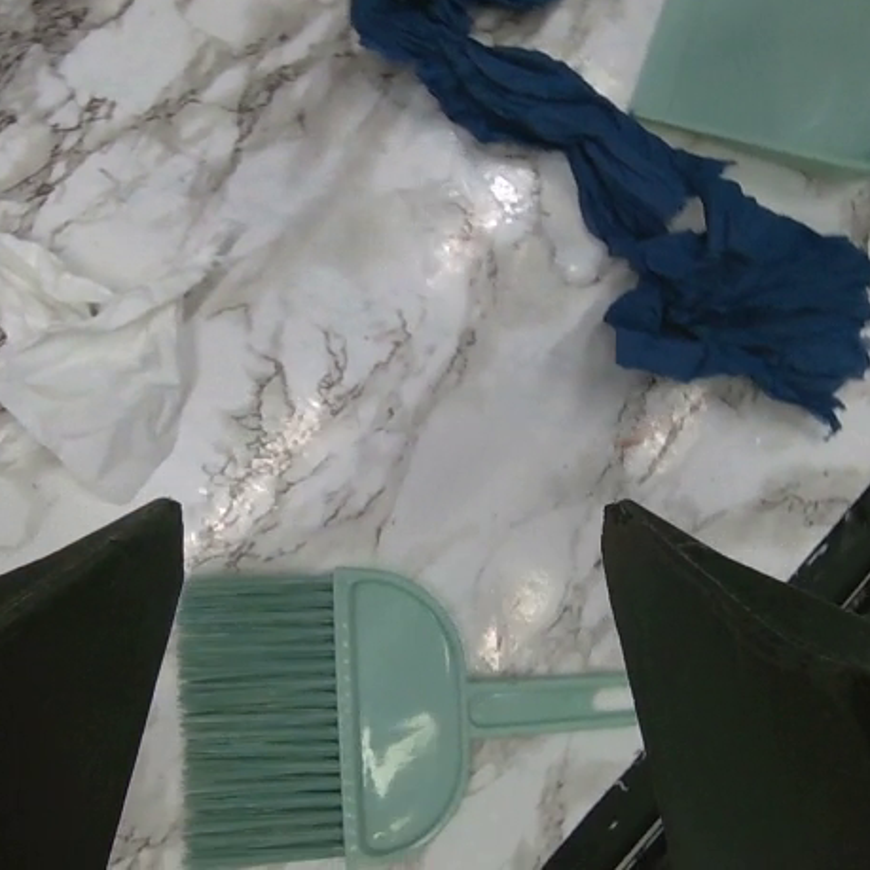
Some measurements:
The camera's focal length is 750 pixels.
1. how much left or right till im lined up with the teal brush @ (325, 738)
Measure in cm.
3.4 left
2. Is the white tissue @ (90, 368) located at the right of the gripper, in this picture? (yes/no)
No
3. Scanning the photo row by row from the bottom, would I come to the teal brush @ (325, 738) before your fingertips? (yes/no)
Yes
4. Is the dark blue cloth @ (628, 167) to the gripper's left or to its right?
right
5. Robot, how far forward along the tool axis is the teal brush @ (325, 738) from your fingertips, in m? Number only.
0.014
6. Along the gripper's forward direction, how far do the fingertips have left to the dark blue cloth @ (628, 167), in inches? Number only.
7.2
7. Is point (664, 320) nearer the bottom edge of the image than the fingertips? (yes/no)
No
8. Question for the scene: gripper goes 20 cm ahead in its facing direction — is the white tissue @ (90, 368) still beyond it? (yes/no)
No
